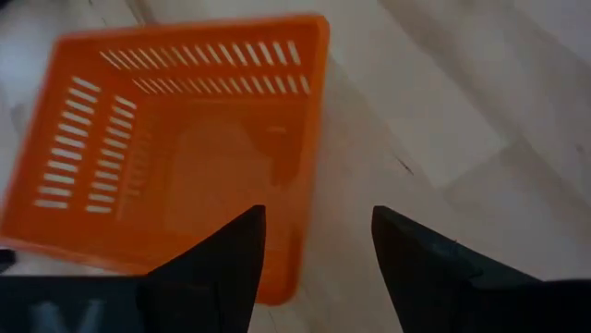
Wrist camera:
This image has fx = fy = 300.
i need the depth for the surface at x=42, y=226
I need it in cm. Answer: Depth: 15.7 centimeters.
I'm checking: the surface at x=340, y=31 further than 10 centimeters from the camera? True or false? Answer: true
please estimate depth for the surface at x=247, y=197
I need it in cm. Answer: About 17.3 centimeters from the camera.
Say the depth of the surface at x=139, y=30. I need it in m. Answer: Maybe 0.150 meters.
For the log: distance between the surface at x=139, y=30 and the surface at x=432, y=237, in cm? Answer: 16.2 centimeters
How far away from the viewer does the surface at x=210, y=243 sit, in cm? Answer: Roughly 7.4 centimeters from the viewpoint.
